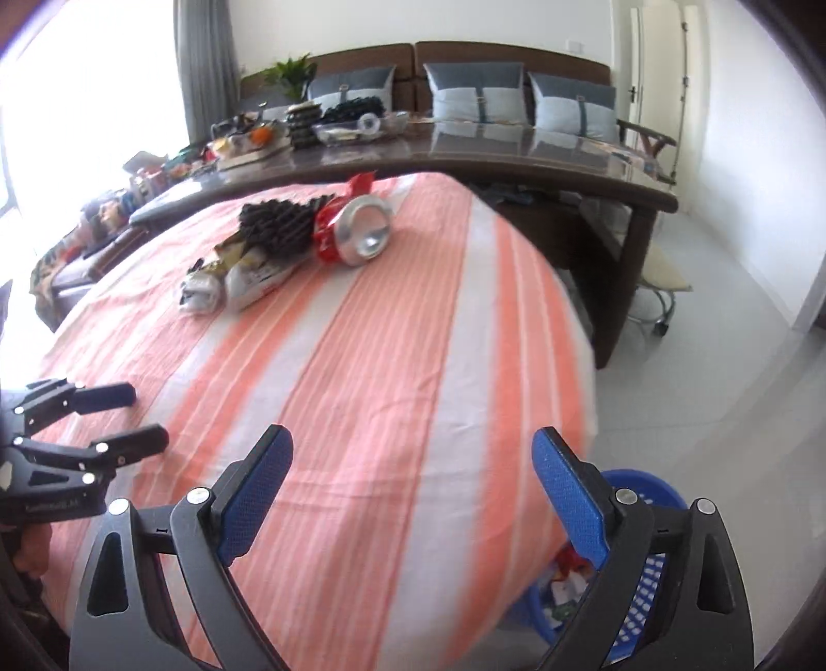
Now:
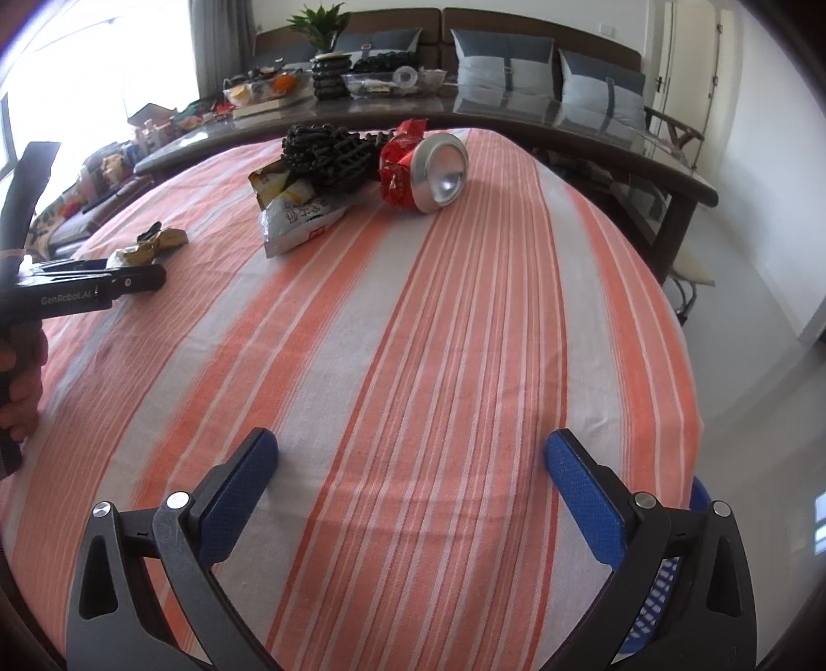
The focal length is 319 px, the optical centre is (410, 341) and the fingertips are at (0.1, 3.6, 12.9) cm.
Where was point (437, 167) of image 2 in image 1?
[360, 227]
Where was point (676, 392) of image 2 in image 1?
[556, 399]
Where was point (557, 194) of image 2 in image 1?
[482, 230]
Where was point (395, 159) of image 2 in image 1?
[327, 223]
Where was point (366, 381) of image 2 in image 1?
[288, 402]
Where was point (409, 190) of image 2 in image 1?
[336, 250]
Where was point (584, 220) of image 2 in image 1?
[500, 254]
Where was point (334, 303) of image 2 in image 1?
[274, 347]
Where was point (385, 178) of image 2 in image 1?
[318, 241]
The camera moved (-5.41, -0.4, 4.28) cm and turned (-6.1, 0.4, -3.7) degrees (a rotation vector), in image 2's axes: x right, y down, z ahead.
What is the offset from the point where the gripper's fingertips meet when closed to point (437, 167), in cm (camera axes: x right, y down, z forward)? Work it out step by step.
In image 1: (360, 227)
Lens distortion: too large to triangulate
Depth ≈ 19.2 cm
Right of the camera ≈ 1.8 cm
Down from the camera ≈ -11.7 cm
Offset = (right, down, depth) − fingertips = (1.8, -11.7, 19.2) − (0.1, 3.6, 12.9) = (1.7, -15.3, 6.3) cm
Would closing now pinch that exact spot? no
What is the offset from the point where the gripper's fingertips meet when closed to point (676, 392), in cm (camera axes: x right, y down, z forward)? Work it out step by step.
In image 1: (556, 399)
Lens distortion: too large to triangulate
Depth ≈ 11.0 cm
Right of the camera ≈ 12.6 cm
Down from the camera ≈ 2.4 cm
Offset = (right, down, depth) − fingertips = (12.6, 2.4, 11.0) − (0.1, 3.6, 12.9) = (12.5, -1.2, -1.9) cm
Would closing now pinch that exact spot? no
